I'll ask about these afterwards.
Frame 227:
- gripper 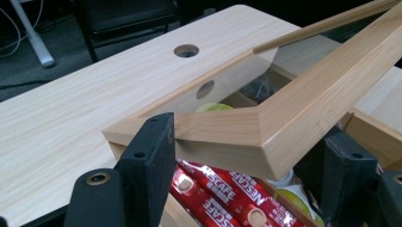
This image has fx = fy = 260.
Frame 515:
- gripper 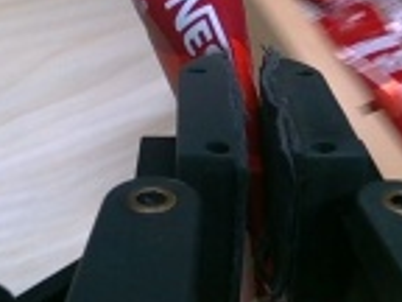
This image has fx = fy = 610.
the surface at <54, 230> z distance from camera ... 21.9 cm
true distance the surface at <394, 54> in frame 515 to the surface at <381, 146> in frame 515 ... 3.5 cm
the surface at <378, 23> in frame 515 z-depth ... 19.1 cm
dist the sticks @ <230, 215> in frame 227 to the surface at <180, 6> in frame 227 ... 115.8 cm
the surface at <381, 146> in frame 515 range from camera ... 16.4 cm
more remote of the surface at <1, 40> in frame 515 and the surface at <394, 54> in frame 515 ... The surface at <1, 40> in frame 515
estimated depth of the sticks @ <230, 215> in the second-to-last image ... 20.7 cm
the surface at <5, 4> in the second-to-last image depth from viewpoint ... 170.9 cm
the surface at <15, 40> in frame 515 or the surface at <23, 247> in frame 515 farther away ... The surface at <15, 40> in frame 515
